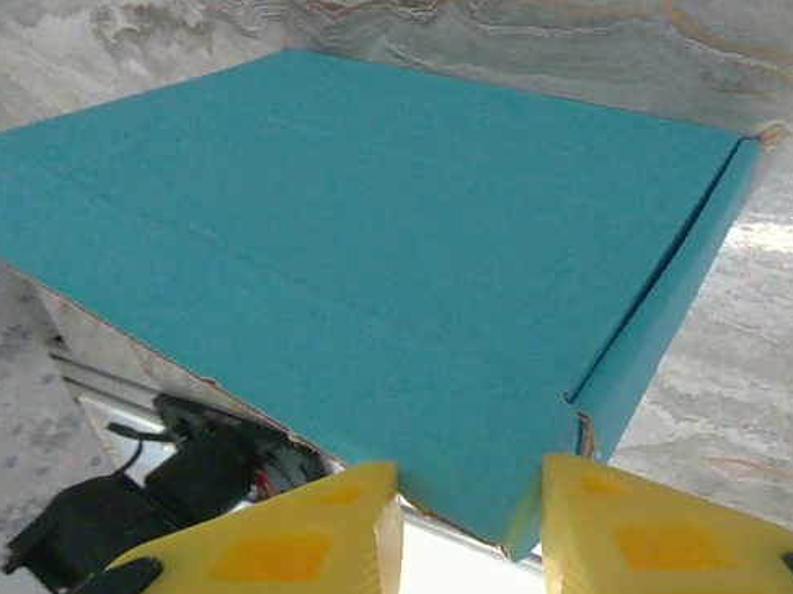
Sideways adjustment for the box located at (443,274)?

left 6 mm

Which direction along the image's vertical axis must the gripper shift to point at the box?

up

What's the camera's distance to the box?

132 mm

